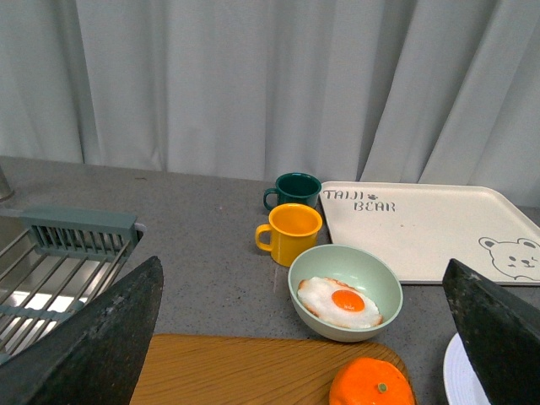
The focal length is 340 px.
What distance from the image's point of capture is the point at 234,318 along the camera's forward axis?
1.341 feet

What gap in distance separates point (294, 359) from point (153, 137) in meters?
0.519

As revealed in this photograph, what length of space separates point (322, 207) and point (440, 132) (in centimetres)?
25.4

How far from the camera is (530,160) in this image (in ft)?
2.059

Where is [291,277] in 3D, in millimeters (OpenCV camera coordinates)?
(26, 84, 404)

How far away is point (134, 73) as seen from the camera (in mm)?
601

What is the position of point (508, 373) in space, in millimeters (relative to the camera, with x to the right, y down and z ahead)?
(54, 37, 75)

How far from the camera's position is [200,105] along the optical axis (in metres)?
0.624

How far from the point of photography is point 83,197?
628mm

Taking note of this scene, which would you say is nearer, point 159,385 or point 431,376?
point 159,385

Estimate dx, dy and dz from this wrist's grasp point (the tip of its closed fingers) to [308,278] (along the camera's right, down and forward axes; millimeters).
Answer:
(40, 74, 338)

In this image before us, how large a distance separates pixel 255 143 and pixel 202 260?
0.875 ft

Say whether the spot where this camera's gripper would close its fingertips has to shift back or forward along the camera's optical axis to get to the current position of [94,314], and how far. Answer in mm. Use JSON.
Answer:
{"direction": "back", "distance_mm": 29}

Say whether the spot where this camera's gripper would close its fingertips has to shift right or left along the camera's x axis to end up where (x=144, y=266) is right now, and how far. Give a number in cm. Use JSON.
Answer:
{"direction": "left", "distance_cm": 4.4}

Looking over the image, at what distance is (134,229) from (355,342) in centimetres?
39.1

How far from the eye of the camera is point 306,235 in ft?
1.487

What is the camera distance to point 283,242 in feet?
1.529

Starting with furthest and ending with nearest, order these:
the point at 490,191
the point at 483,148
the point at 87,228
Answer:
the point at 490,191 → the point at 483,148 → the point at 87,228

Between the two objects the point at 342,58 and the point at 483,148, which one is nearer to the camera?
the point at 342,58

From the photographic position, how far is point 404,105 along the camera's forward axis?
1.896ft

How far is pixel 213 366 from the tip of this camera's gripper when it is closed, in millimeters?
291

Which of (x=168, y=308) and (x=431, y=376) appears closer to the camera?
(x=431, y=376)

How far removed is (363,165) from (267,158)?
0.630 feet

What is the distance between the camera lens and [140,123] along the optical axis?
658 mm

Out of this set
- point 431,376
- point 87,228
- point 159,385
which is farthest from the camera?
point 87,228

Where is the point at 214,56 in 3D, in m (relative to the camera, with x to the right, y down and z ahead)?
(-0.093, -0.256, 0.570)

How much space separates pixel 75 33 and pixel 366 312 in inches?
25.80
